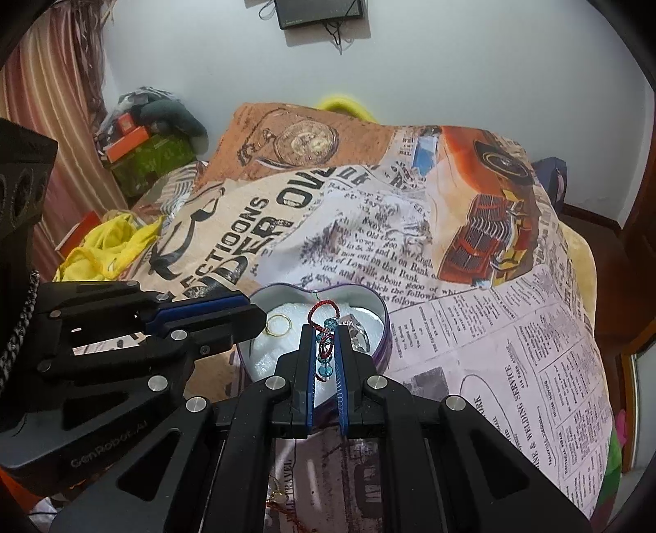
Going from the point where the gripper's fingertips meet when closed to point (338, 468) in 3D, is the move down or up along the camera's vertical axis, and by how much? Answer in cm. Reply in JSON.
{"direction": "down", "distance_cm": 7.6}

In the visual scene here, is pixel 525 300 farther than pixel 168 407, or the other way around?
pixel 525 300

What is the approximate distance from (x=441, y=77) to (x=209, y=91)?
4.201 ft

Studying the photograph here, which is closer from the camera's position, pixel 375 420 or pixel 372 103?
pixel 375 420

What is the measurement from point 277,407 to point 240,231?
0.221 meters

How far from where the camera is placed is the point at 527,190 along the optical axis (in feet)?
1.050

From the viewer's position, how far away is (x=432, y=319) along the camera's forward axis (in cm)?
17.2

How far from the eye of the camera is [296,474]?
0.112 metres

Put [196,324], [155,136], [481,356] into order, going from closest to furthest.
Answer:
[196,324] → [481,356] → [155,136]

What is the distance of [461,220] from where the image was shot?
0.252 meters

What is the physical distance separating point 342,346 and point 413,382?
7.6cm

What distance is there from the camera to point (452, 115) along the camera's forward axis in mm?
942

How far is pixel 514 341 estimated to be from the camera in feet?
0.453

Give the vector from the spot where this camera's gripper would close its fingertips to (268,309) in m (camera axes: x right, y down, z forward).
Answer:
(-0.038, -0.009, 0.051)

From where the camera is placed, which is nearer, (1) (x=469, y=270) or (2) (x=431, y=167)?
(1) (x=469, y=270)

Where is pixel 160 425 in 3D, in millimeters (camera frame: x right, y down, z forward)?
(-44, 42, 50)

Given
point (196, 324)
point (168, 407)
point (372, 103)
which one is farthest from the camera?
point (372, 103)

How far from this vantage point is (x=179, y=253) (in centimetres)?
24.2

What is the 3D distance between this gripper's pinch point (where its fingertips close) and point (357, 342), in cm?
2.8

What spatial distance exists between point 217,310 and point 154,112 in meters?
1.596

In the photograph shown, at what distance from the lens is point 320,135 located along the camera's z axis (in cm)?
46.2

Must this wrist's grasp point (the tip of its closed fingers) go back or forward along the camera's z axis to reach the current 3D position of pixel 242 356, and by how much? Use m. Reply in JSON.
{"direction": "forward", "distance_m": 0.019}

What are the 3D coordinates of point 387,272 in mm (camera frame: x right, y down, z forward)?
(58, 2, 213)

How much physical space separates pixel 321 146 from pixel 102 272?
21.97 inches

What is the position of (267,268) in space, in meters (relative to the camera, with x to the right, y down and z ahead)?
(-0.045, -0.002, 0.216)

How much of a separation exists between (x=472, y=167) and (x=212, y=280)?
0.467 metres

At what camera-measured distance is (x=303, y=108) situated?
1.804 ft
